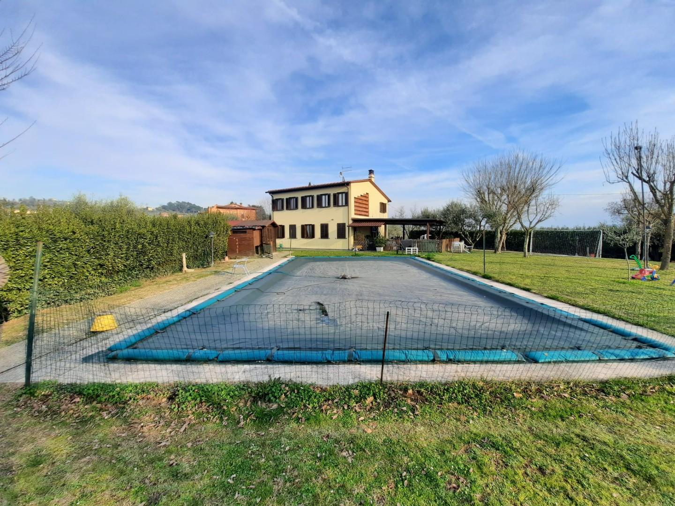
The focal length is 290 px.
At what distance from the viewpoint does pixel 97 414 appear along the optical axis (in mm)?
2709

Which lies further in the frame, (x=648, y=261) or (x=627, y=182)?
(x=648, y=261)

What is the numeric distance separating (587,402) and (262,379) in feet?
10.9

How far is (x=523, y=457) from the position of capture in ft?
6.97

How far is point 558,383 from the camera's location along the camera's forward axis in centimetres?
322

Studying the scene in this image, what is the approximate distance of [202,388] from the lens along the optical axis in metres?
3.05

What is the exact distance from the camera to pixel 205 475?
198 cm

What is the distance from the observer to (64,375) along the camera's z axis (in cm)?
342

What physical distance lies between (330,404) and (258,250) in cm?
1690

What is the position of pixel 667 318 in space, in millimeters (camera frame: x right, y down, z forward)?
(5920, 1182, 5238)

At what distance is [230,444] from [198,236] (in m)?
12.7

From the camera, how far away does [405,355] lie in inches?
150

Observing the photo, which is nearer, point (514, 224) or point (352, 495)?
point (352, 495)

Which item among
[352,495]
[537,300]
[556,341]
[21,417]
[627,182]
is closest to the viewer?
[352,495]

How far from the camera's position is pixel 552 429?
2.46 meters

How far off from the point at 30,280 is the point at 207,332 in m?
3.89

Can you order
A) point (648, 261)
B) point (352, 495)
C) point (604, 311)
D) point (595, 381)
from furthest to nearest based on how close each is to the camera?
point (648, 261) → point (604, 311) → point (595, 381) → point (352, 495)

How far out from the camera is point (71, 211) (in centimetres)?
756

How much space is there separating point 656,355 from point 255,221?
63.4 ft

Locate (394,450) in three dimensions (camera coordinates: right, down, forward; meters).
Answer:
(0.44, 1.50, 2.21)

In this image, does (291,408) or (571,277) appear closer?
(291,408)

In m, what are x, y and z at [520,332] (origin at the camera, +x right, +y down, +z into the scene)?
(3.03, 1.33, 4.84)

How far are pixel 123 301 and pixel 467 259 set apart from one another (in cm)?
1588
